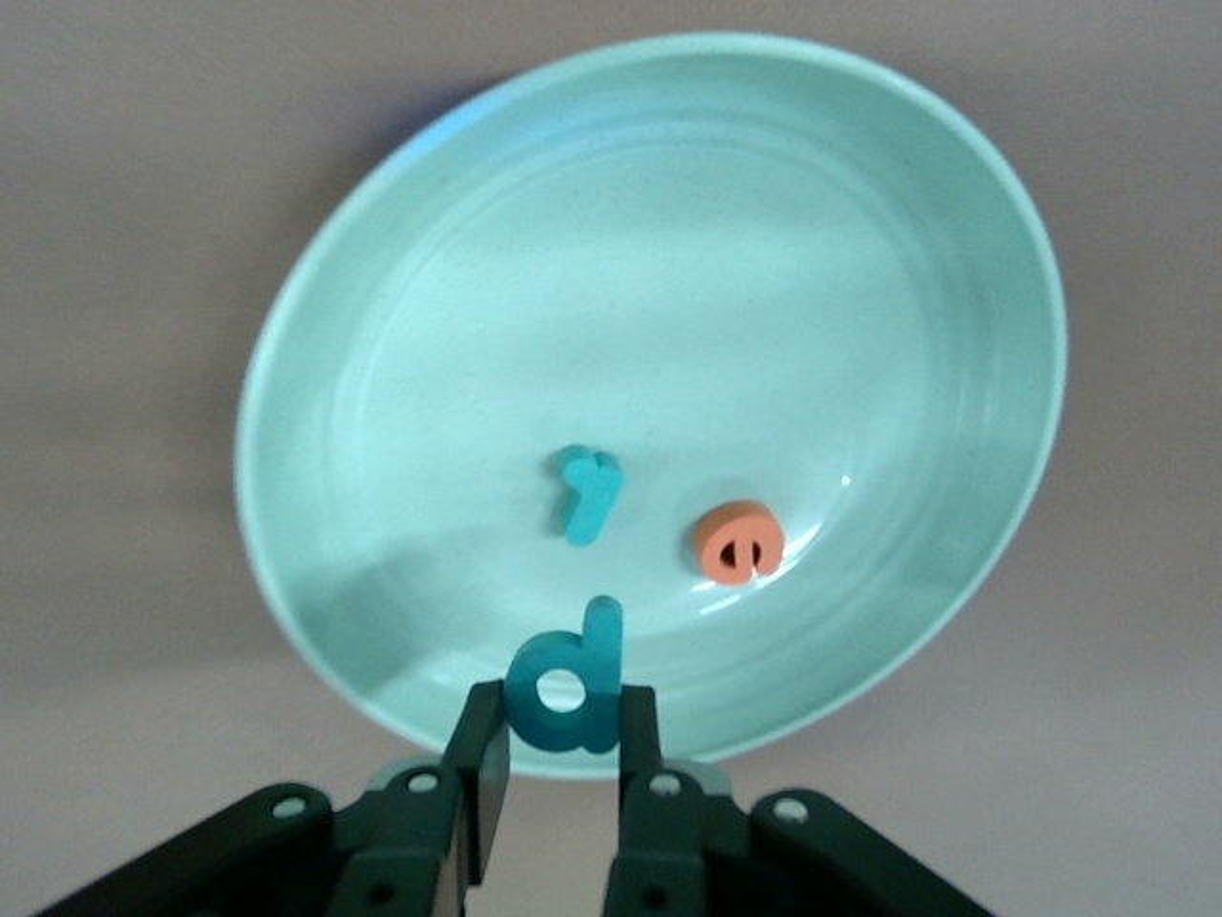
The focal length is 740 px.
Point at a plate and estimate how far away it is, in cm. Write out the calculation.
Position in the image: (732, 262)
Edges: (247, 378), (1058, 407)
Size in the image = √((1058 - 247)² + (407 - 378)²) = 812 px
Actual size ≈ 19.0 cm
Depth = focal length × actual size / size in the image = 740 × 19.0 / 812 = 17.3 cm
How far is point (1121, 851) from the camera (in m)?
0.379
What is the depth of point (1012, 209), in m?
0.158
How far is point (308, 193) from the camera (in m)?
0.153
